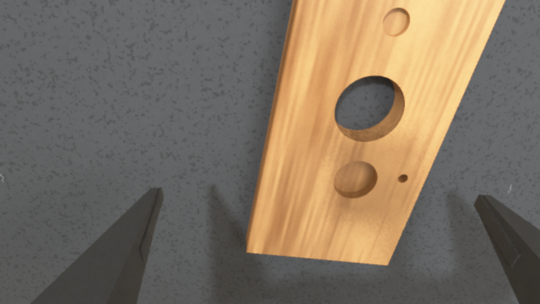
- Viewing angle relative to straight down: 29 degrees
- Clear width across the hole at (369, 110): 28 millimetres
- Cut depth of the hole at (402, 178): 4 millimetres
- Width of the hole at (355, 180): 20 millimetres
